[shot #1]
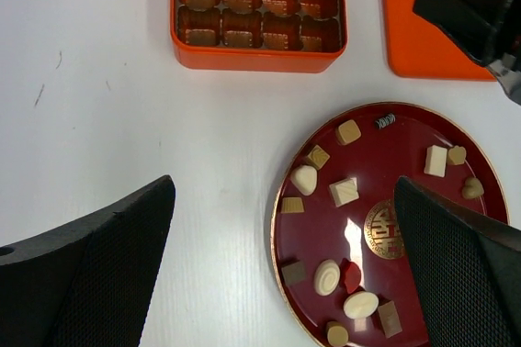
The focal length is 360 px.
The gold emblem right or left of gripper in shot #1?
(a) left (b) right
(b) right
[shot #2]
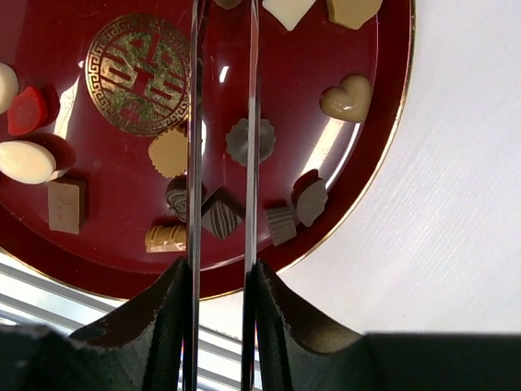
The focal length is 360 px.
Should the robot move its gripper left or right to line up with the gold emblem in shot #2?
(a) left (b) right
(a) left
